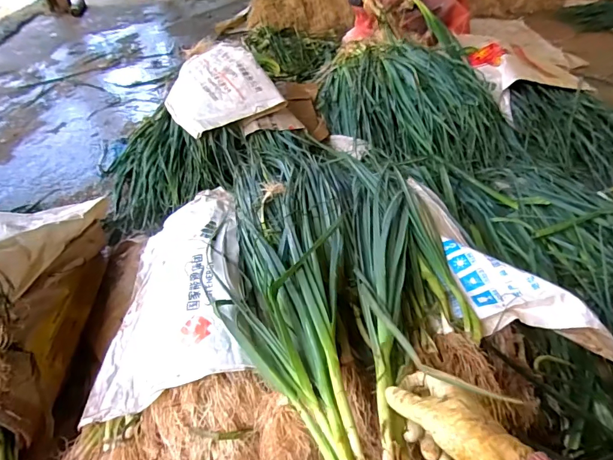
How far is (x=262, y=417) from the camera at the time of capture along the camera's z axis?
566 millimetres

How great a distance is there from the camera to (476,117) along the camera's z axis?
4.206 ft

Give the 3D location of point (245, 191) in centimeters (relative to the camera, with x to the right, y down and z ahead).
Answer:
(-14.1, -9.0, 92.7)

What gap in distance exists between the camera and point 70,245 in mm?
854

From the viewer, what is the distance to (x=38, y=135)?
191.3 centimetres

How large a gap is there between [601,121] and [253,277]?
4.385ft

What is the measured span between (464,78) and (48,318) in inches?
55.00

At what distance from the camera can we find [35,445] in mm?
626

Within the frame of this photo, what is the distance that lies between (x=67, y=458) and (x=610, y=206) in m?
1.288

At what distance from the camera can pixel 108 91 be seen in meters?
2.229

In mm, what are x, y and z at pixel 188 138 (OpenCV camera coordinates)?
(-358, -279, 1215)

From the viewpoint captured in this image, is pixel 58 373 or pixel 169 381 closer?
pixel 169 381

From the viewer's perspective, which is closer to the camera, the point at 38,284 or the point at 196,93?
the point at 38,284

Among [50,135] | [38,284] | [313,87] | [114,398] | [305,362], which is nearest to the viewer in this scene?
[305,362]

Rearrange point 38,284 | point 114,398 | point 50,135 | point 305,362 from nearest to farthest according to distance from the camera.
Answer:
point 305,362 < point 114,398 < point 38,284 < point 50,135

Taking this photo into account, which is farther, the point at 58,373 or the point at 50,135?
the point at 50,135

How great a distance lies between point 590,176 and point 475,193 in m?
0.514

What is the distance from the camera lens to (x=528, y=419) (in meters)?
0.653

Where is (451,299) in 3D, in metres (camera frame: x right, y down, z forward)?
(0.230, 0.110, 0.635)

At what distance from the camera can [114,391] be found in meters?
0.590

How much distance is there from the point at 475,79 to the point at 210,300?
122.1 cm

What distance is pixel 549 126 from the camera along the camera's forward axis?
133.4cm

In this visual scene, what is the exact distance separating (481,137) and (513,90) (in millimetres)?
257
